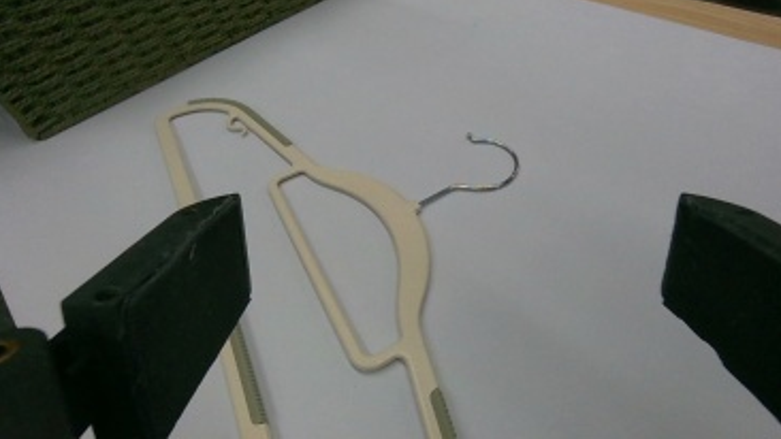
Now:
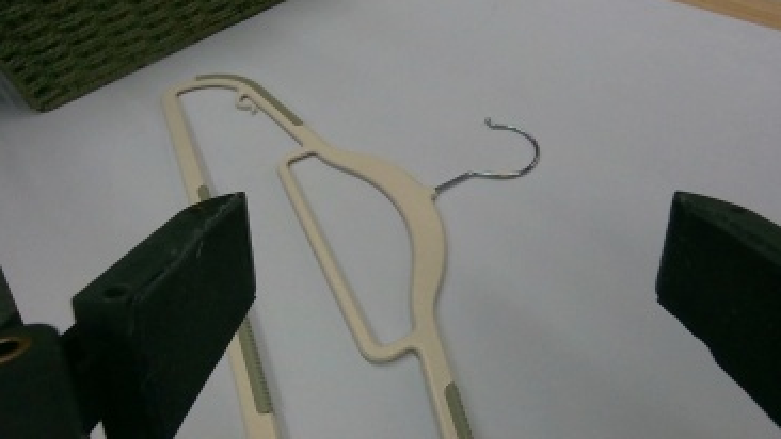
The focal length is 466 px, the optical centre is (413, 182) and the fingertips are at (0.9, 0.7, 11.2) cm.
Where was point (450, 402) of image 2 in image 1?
[435, 407]
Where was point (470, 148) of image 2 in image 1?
[452, 162]
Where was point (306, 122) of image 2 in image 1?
[294, 142]
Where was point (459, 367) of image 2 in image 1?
[444, 373]
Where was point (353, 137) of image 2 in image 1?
[340, 156]
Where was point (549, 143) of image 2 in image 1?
[528, 156]
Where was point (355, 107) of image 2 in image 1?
[341, 127]
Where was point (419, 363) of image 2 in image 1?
[406, 370]
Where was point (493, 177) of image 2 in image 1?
[475, 190]
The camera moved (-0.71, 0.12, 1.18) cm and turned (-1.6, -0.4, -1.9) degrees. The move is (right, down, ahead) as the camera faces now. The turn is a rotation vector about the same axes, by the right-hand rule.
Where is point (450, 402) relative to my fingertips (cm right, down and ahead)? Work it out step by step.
In image 1: (435, 407)
Lens distortion: small
Without the rotation = (435, 407) rotated by (1.6, 0.4, 1.9) degrees = (431, 392)
Parallax in x = 431 - 450 = -19 px
Pixels from centre = 431 - 413 = 18 px
Depth = (focal length × move right - pixels from centre × move ahead) / parallax = (466 × (-0.71) - 18 × 1.18) / (-19) = (-330.86 - 21.24) / (-19) = -352.1 / (-19) = 18.5 cm
Right of the camera = (x - centre x) × depth / focal length = (450 - 413) × 18.5 / 466 = 1.5 cm
Down from the camera = (y - centre y) × depth / focal length = (402 - 182) × 18.5 / 466 = 8.7 cm
Offset = (right, down, depth) - fingertips = (1.5, 8.7, 18.5) - (0.9, 0.7, 11.2) = (0.6, 8.0, 7.3) cm
Between the fingers? no
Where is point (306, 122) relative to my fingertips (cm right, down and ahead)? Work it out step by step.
In image 1: (294, 142)
Lens distortion: small
Without the rotation = (294, 142) rotated by (1.6, 0.4, 1.9) degrees = (299, 125)
Parallax in x = 299 - 306 = -7 px, too small to triangulate
Depth ≈ 32.8 cm
Right of the camera = (x - centre x) × depth / focal length = (306 - 413) × 32.8 / 466 = -7.5 cm
Down from the camera = (y - centre y) × depth / focal length = (122 - 182) × 32.8 / 466 = -4.2 cm
Offset = (right, down, depth) - fingertips = (-7.5, -4.2, 32.8) - (0.9, 0.7, 11.2) = (-8.4, -4.9, 21.6) cm
Between the fingers? no
